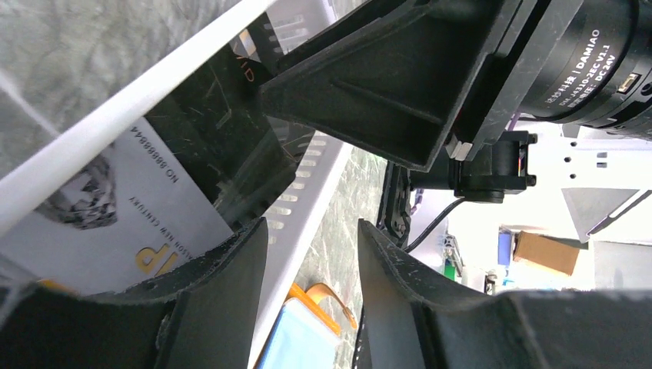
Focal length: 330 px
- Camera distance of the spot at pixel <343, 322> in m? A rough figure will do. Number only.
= 0.32
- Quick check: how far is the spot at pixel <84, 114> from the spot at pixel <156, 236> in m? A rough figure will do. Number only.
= 0.05
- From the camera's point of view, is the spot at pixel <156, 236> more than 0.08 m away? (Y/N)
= Y.
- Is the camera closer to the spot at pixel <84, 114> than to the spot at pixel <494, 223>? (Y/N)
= Y.
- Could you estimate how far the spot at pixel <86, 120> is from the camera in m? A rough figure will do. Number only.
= 0.08
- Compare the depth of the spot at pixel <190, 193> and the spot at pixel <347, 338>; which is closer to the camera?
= spot at pixel <190, 193>
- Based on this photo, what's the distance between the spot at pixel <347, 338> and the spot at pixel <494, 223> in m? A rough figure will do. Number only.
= 2.30
